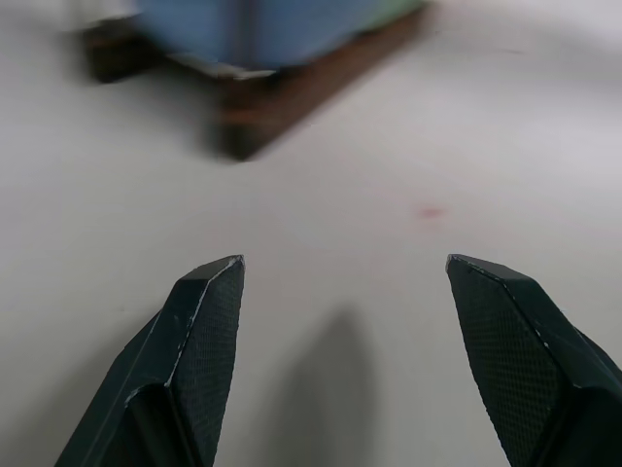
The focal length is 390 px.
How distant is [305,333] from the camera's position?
115mm

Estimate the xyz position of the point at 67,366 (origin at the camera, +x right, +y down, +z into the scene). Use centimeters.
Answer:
(-6.4, 3.4, 10.0)

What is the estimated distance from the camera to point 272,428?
9.6 centimetres

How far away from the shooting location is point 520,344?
6.8cm

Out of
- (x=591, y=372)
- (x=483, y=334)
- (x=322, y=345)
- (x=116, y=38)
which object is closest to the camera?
(x=591, y=372)

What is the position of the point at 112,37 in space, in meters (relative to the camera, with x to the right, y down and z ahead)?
(-0.097, -0.097, 0.185)

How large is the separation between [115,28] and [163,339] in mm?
186

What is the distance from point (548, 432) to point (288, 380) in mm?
63

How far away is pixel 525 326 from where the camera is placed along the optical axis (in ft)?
0.219

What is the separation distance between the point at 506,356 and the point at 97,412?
0.071m

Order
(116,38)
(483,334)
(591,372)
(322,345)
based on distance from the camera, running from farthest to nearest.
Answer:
(116,38), (322,345), (483,334), (591,372)

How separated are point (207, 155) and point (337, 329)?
94 millimetres

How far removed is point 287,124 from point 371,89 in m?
0.067

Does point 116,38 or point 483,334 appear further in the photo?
point 116,38

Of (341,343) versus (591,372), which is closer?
(591,372)

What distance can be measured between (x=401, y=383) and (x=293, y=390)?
0.099 feet

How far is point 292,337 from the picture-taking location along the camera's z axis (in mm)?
113

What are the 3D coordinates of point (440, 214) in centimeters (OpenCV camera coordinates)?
(5.2, -0.9, 15.5)

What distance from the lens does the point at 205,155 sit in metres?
0.163

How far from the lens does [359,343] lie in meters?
0.115

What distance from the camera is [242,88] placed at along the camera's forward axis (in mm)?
158

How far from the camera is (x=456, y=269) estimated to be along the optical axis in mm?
102

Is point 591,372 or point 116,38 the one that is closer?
point 591,372
